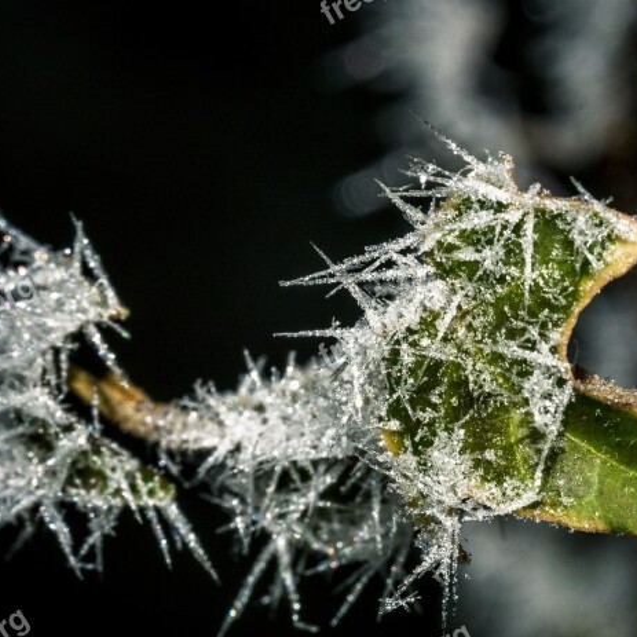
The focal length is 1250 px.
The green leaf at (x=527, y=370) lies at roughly 0.08 meters from the camera.
